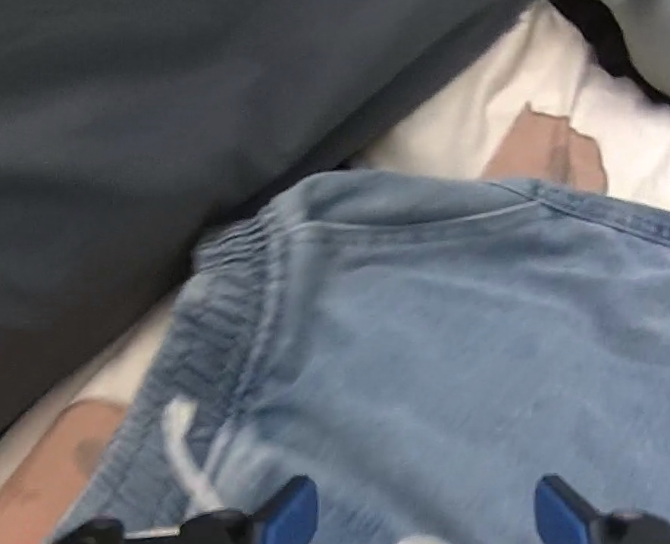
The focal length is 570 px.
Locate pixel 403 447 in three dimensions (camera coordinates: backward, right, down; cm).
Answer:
(-20.5, 2.5, 6.6)

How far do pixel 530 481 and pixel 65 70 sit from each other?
242 mm

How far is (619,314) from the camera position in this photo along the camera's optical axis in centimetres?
24.5

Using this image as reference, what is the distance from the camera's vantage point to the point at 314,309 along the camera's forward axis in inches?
9.98

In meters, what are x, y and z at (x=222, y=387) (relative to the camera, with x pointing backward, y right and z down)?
(-0.223, -0.047, 0.046)

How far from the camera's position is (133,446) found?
0.654 feet

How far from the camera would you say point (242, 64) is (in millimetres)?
240

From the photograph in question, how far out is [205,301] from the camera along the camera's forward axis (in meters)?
0.24

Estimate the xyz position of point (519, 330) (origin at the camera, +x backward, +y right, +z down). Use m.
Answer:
(-0.245, 0.084, 0.026)

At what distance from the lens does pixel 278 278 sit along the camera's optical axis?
0.24m

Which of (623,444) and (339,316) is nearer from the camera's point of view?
(623,444)

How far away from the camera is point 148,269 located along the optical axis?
256 mm

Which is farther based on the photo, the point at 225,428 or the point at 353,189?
the point at 353,189

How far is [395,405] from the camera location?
218mm

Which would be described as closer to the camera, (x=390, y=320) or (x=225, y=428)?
(x=225, y=428)

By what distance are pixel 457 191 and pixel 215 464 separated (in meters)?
0.17

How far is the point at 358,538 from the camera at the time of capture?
7.21 inches

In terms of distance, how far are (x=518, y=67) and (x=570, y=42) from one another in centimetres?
5.3

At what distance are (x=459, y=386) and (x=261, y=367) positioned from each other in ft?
0.27

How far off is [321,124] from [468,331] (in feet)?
0.41

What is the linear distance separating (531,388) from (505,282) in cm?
5.9
